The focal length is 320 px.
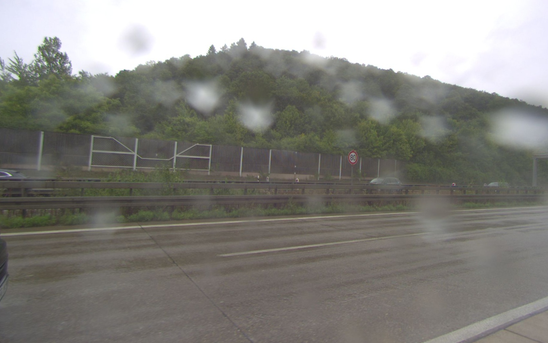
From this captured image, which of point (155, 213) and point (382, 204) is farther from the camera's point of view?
point (382, 204)

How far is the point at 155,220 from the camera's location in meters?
9.67

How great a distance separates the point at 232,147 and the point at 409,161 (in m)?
34.7

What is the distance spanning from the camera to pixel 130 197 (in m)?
9.67

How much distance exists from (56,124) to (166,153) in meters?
10.5

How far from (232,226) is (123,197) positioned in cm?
360

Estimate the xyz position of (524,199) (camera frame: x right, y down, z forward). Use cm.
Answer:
(1736, 185, 2222)

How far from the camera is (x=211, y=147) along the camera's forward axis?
121ft

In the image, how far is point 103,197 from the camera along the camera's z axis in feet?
30.4

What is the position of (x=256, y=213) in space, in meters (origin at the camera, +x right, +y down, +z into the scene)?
(-0.62, 1.44, 11.47)

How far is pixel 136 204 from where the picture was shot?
10576mm

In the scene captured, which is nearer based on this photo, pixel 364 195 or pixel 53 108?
pixel 364 195

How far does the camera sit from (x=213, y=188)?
11619 mm

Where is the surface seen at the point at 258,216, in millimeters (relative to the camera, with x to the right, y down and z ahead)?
(-555, 1526, 11319)

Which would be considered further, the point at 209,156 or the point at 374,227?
the point at 209,156

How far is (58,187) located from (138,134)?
2551 centimetres

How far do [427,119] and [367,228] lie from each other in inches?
2766

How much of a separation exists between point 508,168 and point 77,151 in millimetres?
79298

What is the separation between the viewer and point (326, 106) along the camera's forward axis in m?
58.1

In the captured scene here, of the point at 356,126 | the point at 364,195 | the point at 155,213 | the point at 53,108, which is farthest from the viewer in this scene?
the point at 53,108

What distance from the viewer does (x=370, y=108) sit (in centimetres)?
1733

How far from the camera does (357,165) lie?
699 inches

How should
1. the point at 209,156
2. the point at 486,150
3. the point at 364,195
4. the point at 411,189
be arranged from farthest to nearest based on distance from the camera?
the point at 486,150 → the point at 209,156 → the point at 411,189 → the point at 364,195
